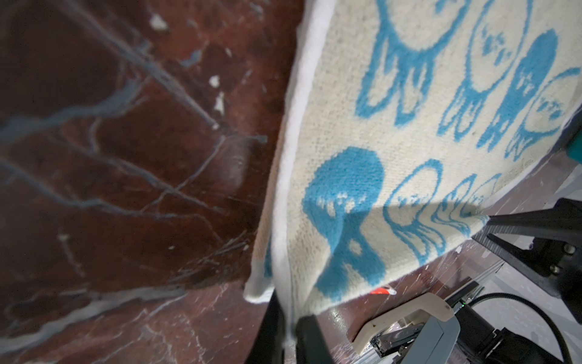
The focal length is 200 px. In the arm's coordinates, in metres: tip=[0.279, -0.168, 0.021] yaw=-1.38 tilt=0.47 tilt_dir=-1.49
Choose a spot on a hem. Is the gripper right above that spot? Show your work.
Hem: pixel (282, 205)
Spot straight below the gripper: (274, 271)
Offset right in the picture ≈ 0.000 m
Offset up in the picture ≈ 0.047 m
Picture right, in the arm's axes = (cos(yaw), sin(yaw)) = (cos(-1.38), sin(-1.38)) = (0.190, -0.982)
Picture up, in the arm's axes = (-sin(yaw), cos(yaw)) = (0.982, 0.190)
Move = offset right · picture right + offset up · picture up = 0.000 · (0.190, -0.982) + 0.047 · (0.982, 0.190) = (0.046, 0.009) m
Target = tip + move = (0.279, -0.168) + (0.046, 0.009) = (0.325, -0.159) m
Distance to move = √(0.046² + 0.009²) = 0.047 m
Lined up (within 0.02 m)? 0.047 ≥ 0.02, so no
